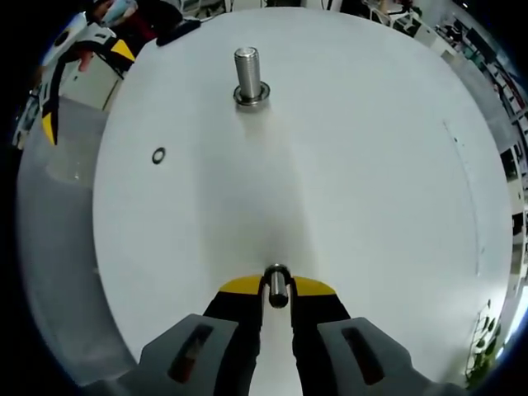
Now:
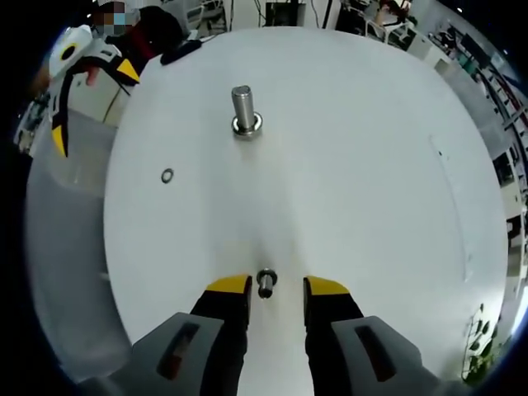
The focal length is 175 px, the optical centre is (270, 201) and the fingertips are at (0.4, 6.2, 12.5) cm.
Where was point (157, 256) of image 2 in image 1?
[148, 249]
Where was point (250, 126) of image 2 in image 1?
[255, 96]
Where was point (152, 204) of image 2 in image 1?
[142, 189]
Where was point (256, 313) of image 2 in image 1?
[268, 313]
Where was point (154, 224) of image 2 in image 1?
[145, 212]
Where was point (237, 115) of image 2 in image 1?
[240, 84]
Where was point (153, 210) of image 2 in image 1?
[143, 196]
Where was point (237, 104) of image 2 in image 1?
[240, 68]
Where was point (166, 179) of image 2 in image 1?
[158, 159]
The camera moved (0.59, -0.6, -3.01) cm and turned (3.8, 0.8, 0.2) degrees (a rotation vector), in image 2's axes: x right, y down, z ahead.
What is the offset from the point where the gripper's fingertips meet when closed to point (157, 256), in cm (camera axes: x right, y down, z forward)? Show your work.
Match in image 1: (148, 249)
Lens distortion: too large to triangulate
Depth by eye ≈ 16.4 cm
Right of the camera ≈ -13.0 cm
Down from the camera ≈ 6.3 cm
Offset = (right, down, depth) - fingertips = (-13.0, 6.3, 16.4) - (0.4, 6.2, 12.5) = (-13.4, 0.1, 3.9) cm
Between the fingers? no
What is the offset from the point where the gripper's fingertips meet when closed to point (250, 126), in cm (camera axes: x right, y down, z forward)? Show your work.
Match in image 1: (255, 96)
Lens distortion: too large to triangulate
Depth by eye ≈ 18.3 cm
Right of the camera ≈ -2.2 cm
Down from the camera ≈ -8.4 cm
Offset = (right, down, depth) - fingertips = (-2.2, -8.4, 18.3) - (0.4, 6.2, 12.5) = (-2.6, -14.6, 5.8) cm
Between the fingers? no
